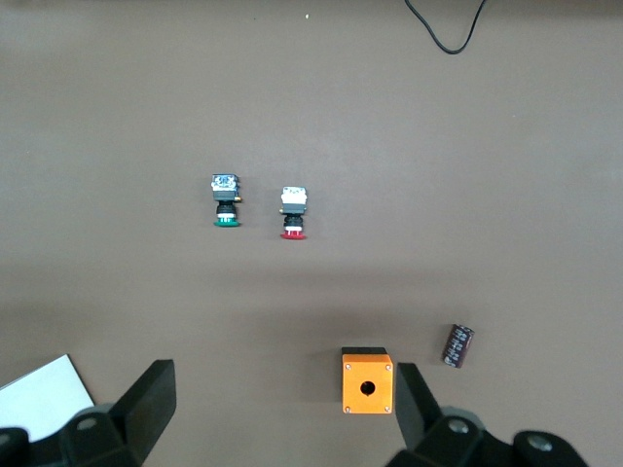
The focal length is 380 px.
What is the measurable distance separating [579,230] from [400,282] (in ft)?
0.962

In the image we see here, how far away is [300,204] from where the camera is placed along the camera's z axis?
564 millimetres

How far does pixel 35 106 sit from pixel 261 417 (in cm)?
61.7

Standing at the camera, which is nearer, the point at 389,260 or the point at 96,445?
the point at 96,445

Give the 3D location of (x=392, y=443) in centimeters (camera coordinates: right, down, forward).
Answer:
(13.1, 34.5, 62.0)

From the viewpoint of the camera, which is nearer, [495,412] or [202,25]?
[202,25]

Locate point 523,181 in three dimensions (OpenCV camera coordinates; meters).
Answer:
(0.326, -0.084, 0.584)

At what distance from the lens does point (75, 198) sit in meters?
0.598

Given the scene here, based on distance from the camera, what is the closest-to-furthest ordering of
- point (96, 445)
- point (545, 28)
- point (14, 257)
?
point (96, 445) → point (545, 28) → point (14, 257)

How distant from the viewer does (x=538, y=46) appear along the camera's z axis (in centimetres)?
56.8

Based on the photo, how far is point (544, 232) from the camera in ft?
1.932

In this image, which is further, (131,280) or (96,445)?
(131,280)

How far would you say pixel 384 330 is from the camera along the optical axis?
0.605 meters

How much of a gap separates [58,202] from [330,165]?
0.439 m

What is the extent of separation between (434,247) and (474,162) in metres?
0.145

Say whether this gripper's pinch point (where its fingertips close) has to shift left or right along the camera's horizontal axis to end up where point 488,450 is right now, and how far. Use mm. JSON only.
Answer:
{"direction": "right", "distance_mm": 58}

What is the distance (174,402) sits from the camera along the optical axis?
15.1 cm

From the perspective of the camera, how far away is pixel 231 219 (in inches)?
22.45

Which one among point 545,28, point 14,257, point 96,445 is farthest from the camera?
point 14,257

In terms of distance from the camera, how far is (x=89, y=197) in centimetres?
59.8

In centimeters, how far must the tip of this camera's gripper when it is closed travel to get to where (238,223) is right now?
43.4

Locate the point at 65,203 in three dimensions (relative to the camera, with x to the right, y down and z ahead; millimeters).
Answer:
(-399, -50, 599)

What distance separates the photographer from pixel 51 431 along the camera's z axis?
538mm

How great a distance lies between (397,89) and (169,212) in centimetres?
40.5

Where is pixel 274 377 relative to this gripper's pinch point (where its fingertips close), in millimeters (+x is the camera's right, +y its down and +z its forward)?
(-53, 173, 451)

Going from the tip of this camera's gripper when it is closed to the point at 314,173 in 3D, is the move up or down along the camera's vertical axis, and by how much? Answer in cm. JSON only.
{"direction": "up", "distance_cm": 15.6}

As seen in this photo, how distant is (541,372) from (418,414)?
0.619 meters
